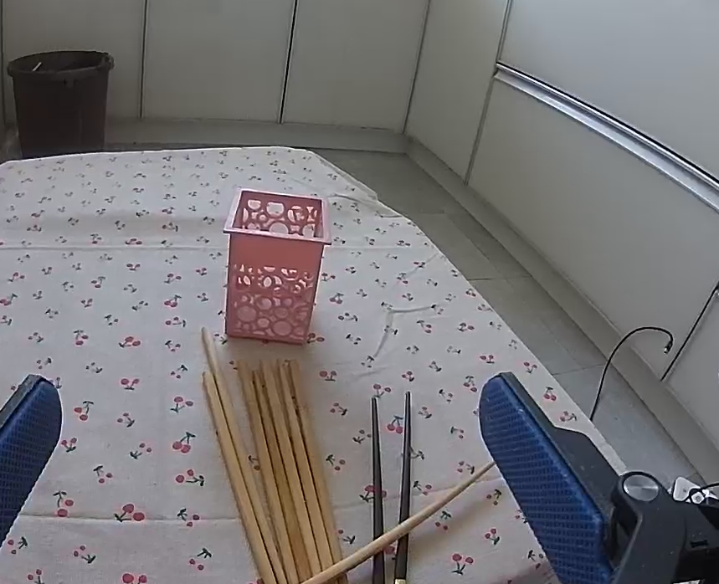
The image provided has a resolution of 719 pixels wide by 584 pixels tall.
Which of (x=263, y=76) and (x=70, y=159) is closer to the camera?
(x=70, y=159)

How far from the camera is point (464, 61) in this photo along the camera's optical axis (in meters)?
1.24

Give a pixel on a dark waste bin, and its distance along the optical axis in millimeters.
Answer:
(61, 102), 916 millimeters

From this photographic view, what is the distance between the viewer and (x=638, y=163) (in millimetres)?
794

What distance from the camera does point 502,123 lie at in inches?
44.68

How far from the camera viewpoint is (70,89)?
0.91 m

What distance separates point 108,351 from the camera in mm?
364

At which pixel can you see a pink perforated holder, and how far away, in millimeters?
[276,265], 374 millimeters

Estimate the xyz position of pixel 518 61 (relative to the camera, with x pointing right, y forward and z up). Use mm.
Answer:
(378, 1052, 505)

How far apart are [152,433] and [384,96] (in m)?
1.37

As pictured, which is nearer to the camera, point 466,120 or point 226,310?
point 226,310

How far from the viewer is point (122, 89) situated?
1199 millimetres

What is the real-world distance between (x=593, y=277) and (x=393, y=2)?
3.103ft

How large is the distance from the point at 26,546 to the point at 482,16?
1333mm

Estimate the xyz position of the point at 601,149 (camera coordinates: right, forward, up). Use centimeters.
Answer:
(46.4, 87.1, 25.1)

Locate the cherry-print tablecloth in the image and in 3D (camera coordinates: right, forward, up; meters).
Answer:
(74, 278), at (-0.260, 0.423, 0.009)

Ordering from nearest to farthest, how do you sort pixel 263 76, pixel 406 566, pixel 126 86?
pixel 406 566 → pixel 126 86 → pixel 263 76

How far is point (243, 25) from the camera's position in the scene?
1216 millimetres

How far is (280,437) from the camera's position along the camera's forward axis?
338 mm

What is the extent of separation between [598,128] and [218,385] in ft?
2.75
